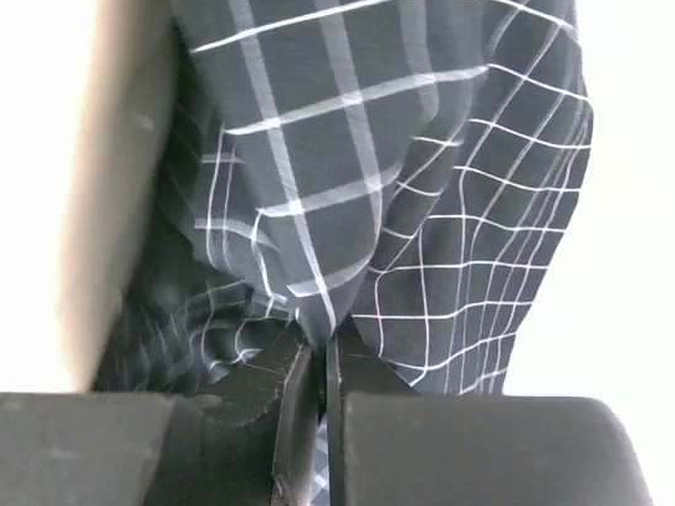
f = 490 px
**Question:** Please tell me the depth of the spot at pixel x=376, y=364 as seen from the camera. Use cm. Use a full sentence.
**Answer:** The spot at pixel x=376, y=364 appears at a camera distance of 9cm.

**Question:** Please tell me the depth of the spot at pixel x=670, y=88 as seen from the camera. Use cm. Use a full sentence.
**Answer:** The spot at pixel x=670, y=88 appears at a camera distance of 16cm.

**Question:** Please tell me the depth of the spot at pixel x=327, y=271 as seen from the camera. Use cm. Use a full sentence.
**Answer:** The spot at pixel x=327, y=271 appears at a camera distance of 11cm.

**Question:** Please tell me the depth of the spot at pixel x=302, y=92 as seen from the camera. Use cm. Use a full sentence.
**Answer:** The spot at pixel x=302, y=92 appears at a camera distance of 10cm.

**Question:** Please tell me the depth of the spot at pixel x=311, y=335 as seen from the camera. Use cm. Use a full sentence.
**Answer:** The spot at pixel x=311, y=335 appears at a camera distance of 11cm.

**Question:** Please tell me the depth of the spot at pixel x=567, y=285 as seen from the camera. Use cm. Use a full sentence.
**Answer:** The spot at pixel x=567, y=285 appears at a camera distance of 20cm.

